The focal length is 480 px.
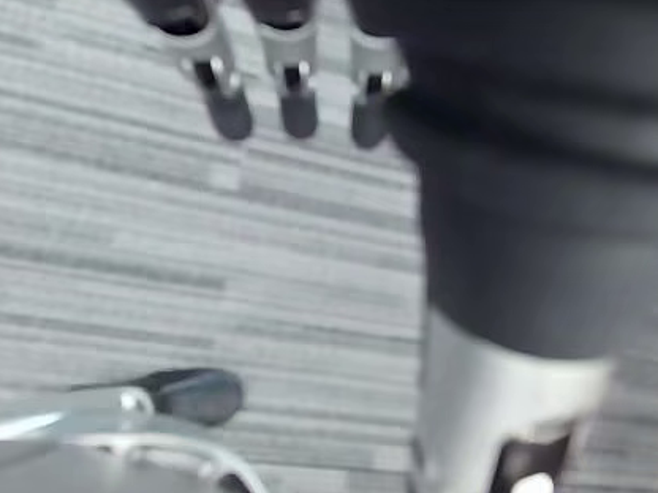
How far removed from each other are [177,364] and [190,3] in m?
0.528

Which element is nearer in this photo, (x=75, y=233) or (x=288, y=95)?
(x=288, y=95)

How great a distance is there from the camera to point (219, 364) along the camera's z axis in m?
0.572

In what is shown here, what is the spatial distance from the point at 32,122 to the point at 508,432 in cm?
63.8

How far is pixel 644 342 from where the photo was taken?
2.351ft

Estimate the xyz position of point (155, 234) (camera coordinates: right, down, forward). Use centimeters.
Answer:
(-20.2, -1.6, 57.6)

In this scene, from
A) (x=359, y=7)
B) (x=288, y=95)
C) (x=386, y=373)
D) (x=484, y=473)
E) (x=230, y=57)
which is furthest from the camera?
(x=386, y=373)

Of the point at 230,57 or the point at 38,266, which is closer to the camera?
the point at 230,57

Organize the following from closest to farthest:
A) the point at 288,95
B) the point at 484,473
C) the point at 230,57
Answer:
the point at 484,473, the point at 230,57, the point at 288,95

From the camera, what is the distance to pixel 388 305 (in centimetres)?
62.1

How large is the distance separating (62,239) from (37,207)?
0.044 metres

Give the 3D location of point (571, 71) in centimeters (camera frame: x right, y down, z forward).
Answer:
(2.1, -1.5, 4.0)

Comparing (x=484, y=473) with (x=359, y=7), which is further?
(x=484, y=473)

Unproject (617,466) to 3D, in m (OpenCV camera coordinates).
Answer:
(0.417, 0.318, 0.677)

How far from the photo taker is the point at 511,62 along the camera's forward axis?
4.2 cm

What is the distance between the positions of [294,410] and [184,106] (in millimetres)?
397

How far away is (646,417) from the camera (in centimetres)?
69.8

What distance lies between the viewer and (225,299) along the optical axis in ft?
1.913

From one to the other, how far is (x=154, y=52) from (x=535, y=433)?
2.134 ft

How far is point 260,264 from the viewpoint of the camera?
59.6 cm

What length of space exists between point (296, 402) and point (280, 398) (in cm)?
2.0

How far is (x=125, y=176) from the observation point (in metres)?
0.578

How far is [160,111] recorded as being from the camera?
59.7 cm
